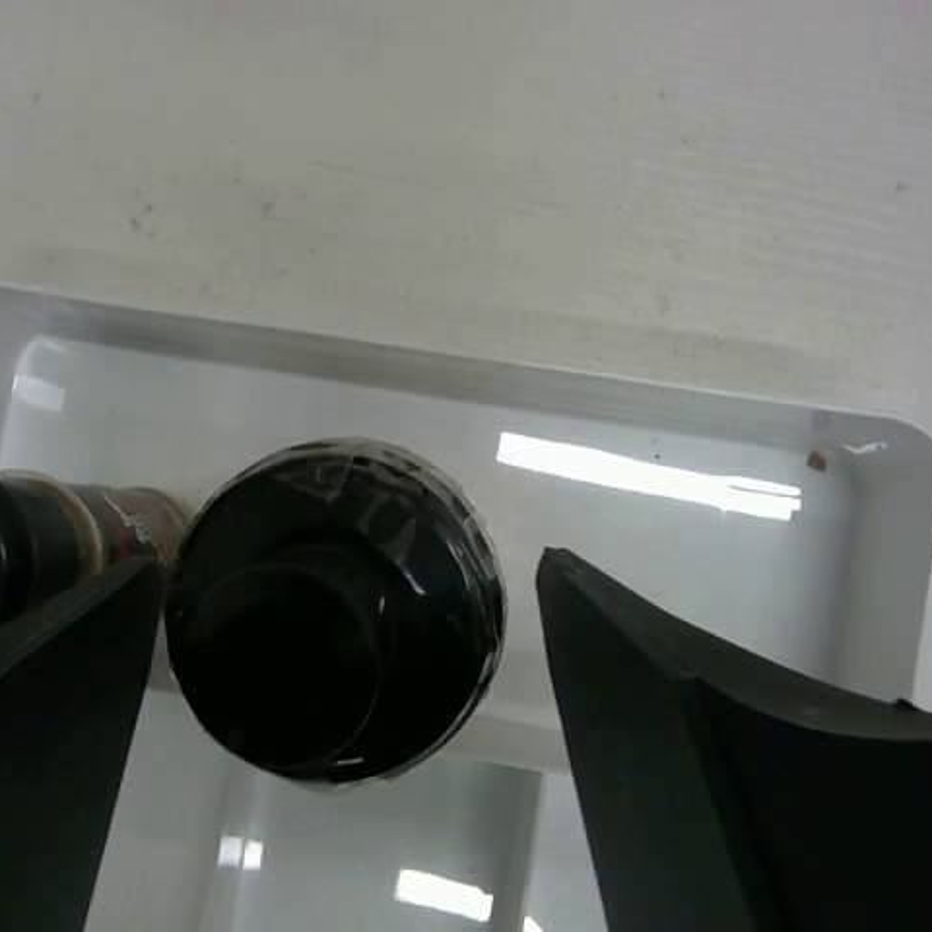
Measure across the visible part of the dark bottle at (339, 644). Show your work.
Physical size ≈ 5.5 cm
Edges: (303, 444), (364, 779)
Size in the image = √((364 − 303)² + (779 − 444)²) = 341 px
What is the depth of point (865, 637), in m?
0.20
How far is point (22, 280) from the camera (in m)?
0.26
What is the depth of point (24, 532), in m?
0.14
